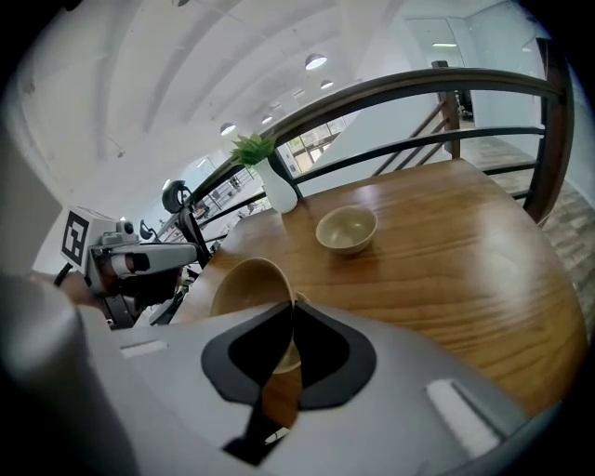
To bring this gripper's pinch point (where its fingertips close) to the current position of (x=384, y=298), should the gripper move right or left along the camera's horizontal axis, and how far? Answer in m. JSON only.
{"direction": "right", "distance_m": 0.139}

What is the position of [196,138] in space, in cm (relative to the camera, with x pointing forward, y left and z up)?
(377.6, 344.7, 331.3)

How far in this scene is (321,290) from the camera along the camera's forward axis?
0.243m

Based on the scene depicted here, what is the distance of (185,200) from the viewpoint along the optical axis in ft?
2.367

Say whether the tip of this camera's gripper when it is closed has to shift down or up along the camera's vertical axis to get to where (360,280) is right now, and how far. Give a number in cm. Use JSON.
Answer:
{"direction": "down", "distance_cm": 2.6}

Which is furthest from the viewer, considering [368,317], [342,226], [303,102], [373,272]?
[303,102]

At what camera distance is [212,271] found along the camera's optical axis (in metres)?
0.503

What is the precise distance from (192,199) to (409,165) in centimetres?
241.8

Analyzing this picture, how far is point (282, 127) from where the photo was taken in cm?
44.7

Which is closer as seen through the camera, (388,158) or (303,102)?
(388,158)

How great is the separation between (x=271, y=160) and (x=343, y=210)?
0.423 meters

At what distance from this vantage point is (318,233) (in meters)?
0.283

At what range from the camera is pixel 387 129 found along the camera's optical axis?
4.351 ft

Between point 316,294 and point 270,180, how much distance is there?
39.2cm

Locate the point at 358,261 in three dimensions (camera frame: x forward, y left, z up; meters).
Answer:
(0.246, -0.117, -0.052)

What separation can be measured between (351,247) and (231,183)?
21.039 ft

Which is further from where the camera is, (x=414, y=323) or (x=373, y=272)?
(x=373, y=272)

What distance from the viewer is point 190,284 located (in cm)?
96.8

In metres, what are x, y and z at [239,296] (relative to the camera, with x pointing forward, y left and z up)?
(0.143, 0.062, -0.069)

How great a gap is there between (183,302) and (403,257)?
71.4cm

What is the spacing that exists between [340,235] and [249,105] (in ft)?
21.849

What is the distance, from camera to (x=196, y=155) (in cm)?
412.8

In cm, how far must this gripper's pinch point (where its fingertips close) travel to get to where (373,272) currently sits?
17.7

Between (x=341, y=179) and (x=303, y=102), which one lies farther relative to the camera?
(x=303, y=102)

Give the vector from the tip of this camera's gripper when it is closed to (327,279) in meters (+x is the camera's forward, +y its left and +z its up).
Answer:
(0.146, -0.067, -0.033)

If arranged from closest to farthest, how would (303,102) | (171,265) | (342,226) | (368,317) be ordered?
1. (171,265)
2. (368,317)
3. (342,226)
4. (303,102)

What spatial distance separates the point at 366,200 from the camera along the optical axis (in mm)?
357
